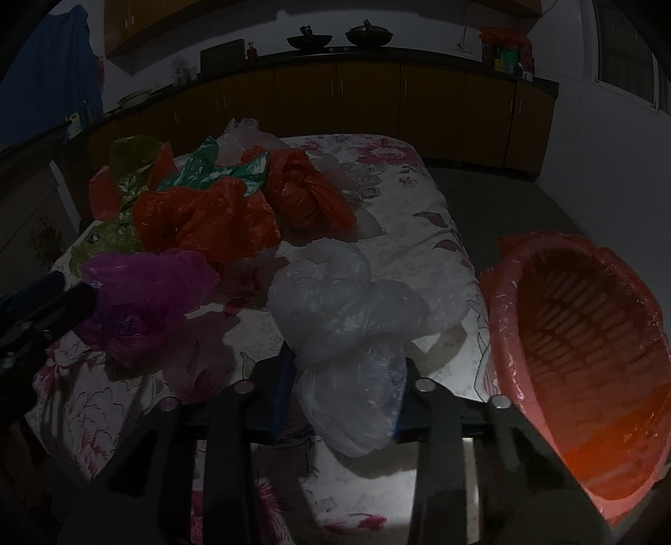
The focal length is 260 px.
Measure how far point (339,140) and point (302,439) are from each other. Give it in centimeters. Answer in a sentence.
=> It's about 43.1 cm.
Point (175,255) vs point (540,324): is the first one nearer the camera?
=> Yes.
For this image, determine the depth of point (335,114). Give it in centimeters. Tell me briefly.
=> Maybe 138.2 cm.
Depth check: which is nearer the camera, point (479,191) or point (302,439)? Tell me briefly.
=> Point (302,439), it seems.
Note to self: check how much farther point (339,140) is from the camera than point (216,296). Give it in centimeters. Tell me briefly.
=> Estimated 23.6 cm.
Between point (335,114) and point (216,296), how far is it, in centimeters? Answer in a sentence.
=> It comes to 156.7 cm.
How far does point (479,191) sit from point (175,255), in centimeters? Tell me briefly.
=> Close to 162.4 cm.
